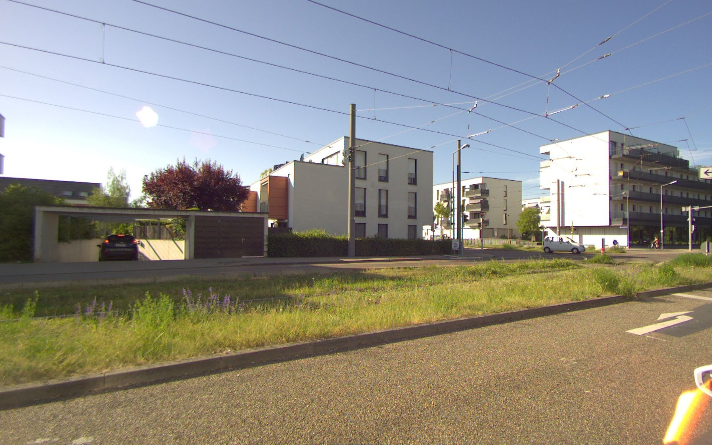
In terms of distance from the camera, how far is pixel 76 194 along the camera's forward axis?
5866cm

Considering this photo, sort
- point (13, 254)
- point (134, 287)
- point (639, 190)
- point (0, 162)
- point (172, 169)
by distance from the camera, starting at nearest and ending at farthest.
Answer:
point (134, 287), point (13, 254), point (172, 169), point (0, 162), point (639, 190)

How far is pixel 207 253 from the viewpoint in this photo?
20.5m

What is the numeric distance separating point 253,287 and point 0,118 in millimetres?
32757

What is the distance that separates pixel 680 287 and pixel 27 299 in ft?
50.0

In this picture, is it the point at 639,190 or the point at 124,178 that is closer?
the point at 124,178

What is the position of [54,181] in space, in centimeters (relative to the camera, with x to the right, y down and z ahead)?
(-4949, -681, 5946)

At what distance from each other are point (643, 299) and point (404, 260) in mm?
12315

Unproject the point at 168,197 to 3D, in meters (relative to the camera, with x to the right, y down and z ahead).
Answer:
(-15.14, -2.15, 29.11)

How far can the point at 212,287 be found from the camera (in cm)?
910

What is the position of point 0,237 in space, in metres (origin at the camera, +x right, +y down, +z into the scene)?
(-16.83, 0.54, 17.17)

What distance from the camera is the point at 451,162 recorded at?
31.2m

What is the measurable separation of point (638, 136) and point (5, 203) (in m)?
74.0

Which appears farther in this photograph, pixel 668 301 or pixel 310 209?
pixel 310 209

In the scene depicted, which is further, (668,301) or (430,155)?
(430,155)

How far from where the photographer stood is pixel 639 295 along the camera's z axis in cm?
830

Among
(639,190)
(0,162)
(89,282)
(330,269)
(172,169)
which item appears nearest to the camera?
(89,282)

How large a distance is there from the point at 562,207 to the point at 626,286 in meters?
57.0

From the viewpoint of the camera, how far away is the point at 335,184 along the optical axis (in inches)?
1130

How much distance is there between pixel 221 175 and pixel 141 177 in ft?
28.1

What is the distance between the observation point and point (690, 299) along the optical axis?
318 inches

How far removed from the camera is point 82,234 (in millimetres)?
26950

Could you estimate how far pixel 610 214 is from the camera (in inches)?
2061
